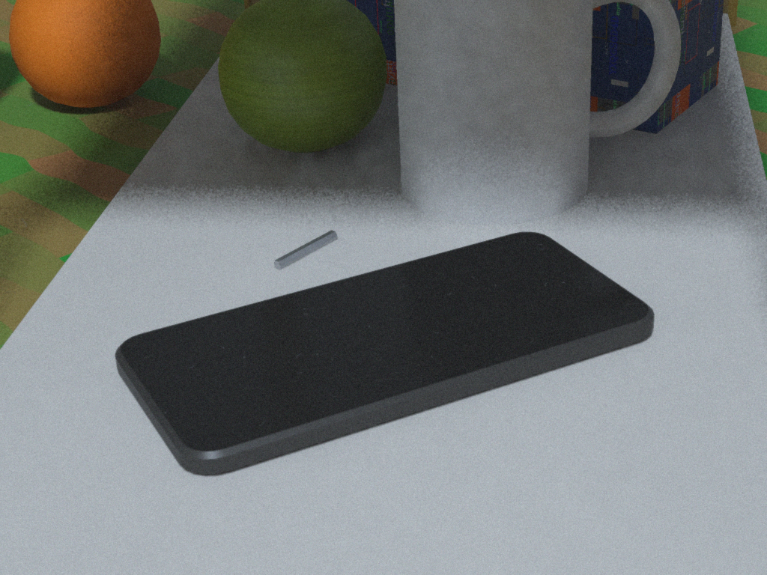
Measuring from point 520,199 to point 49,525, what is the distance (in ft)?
0.739

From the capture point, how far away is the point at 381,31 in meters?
0.658

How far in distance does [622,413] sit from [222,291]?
15.2 cm

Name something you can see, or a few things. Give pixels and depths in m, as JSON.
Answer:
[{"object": "phone", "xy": [373, 349], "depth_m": 0.435}]

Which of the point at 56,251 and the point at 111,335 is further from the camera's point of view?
the point at 56,251

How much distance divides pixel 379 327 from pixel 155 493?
96 mm

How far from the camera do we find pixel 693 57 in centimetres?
61.5

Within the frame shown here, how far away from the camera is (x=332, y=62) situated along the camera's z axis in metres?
0.560

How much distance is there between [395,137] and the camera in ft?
2.001

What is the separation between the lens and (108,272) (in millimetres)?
507

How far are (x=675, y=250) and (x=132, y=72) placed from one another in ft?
0.932

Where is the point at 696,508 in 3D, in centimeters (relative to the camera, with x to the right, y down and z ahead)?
(8.2, 5.8, 37.1)

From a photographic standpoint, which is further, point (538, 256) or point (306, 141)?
point (306, 141)

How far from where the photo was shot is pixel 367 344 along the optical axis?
43.7cm

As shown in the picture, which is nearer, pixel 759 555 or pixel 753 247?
pixel 759 555

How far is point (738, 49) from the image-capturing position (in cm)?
71.4

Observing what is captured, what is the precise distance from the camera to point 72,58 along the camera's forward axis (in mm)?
642

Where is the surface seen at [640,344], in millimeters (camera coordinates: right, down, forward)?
(81, 18, 447)
